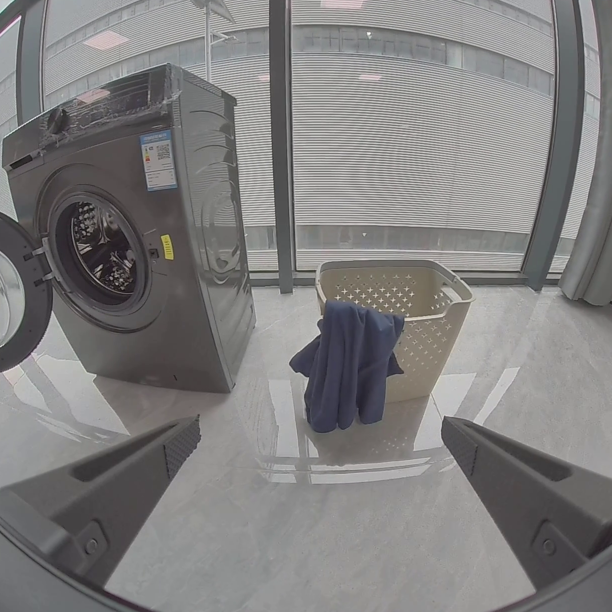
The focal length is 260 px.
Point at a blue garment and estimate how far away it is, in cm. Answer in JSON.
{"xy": [349, 366], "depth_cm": 54.7}
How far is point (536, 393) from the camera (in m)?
0.684
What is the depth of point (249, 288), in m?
0.955
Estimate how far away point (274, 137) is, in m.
0.955
